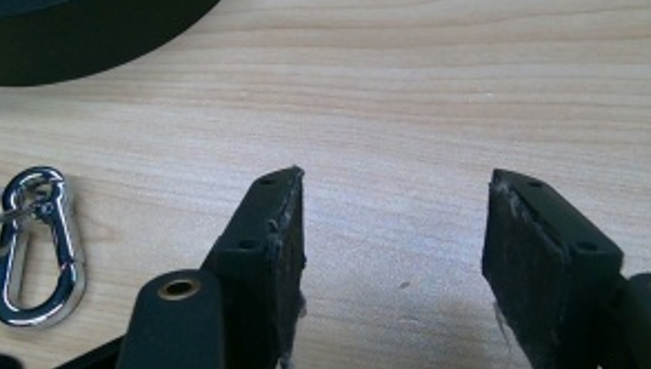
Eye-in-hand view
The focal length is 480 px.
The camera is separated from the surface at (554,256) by 3 inches.
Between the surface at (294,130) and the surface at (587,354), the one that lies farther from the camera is the surface at (294,130).
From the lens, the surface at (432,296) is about 5 inches away.
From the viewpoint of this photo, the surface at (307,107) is 6 inches away.
